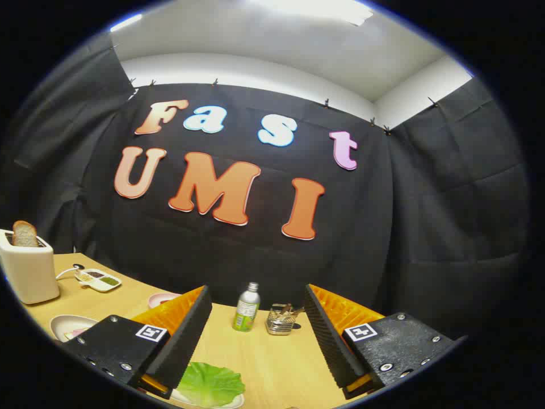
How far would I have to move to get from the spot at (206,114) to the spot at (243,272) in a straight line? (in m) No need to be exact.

about 0.97 m

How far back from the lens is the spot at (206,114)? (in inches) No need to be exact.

about 35 in

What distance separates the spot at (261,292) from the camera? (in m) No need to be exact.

about 0.73 m

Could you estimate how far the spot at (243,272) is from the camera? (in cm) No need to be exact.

about 74 cm

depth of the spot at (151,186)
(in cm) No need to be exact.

about 76 cm

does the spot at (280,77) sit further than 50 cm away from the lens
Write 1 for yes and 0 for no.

1

